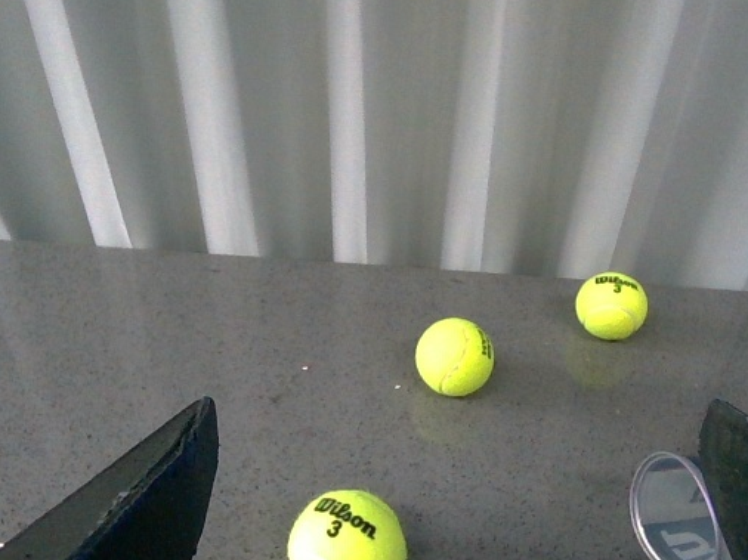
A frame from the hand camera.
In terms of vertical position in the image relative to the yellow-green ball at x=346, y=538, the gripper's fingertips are further up.
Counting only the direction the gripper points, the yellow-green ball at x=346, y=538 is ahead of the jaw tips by 13.4cm.
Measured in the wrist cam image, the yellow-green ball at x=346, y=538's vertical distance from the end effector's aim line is 20.2cm down.
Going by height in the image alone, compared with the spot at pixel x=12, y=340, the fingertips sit lower.
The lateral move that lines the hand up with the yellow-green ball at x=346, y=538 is 3.8cm left.
